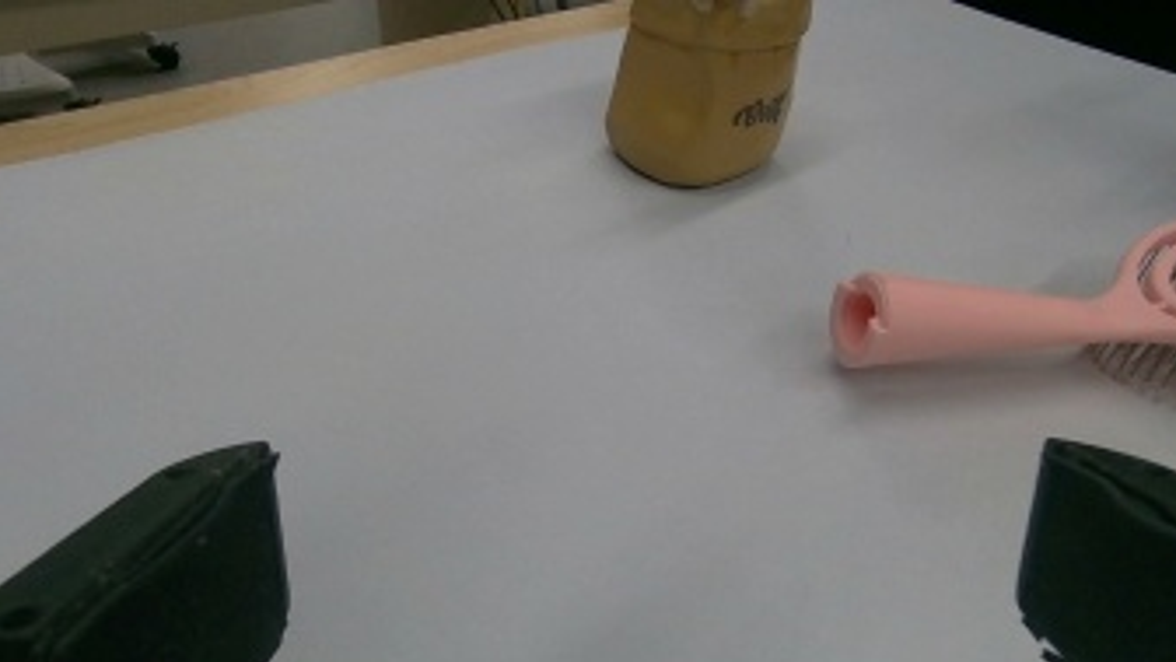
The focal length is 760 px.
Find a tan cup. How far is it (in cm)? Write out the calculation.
Pixel: (701, 96)
Edge pixels: (621, 65), (789, 104)
Size in pixels = sqrt((789 - 621)**2 + (104 - 65)**2) = 172 px
Physical size ~ 7.5 cm
Depth = focal length * physical size / size in pixels = 760 * 7.5 / 172 = 33.1 cm
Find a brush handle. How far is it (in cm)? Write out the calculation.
Pixel: (901, 320)
Edge pixels: (831, 320), (1114, 320)
Size in pixels = 1114 - 831 = 283 px
Physical size ~ 9.4 cm
Depth = focal length * physical size / size in pixels = 760 * 9.4 / 283 = 25.2 cm
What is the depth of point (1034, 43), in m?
0.520
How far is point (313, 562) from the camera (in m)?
0.192
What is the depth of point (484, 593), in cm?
18.9
